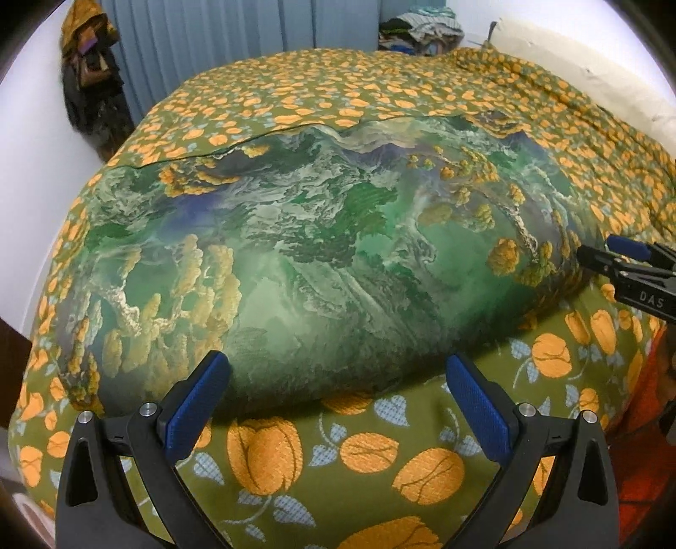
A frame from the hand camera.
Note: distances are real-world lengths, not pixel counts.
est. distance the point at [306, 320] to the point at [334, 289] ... 2.0 cm
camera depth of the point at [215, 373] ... 9.1 cm
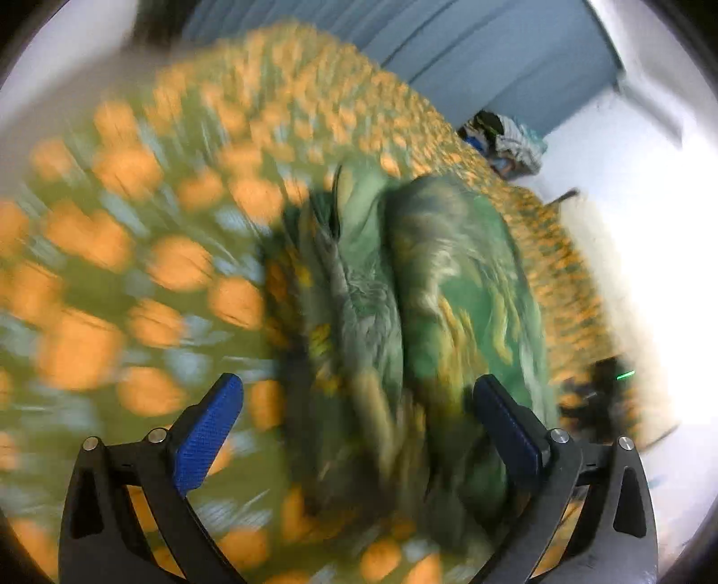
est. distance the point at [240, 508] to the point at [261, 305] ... 13.2 cm
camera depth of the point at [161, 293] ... 14.0 cm
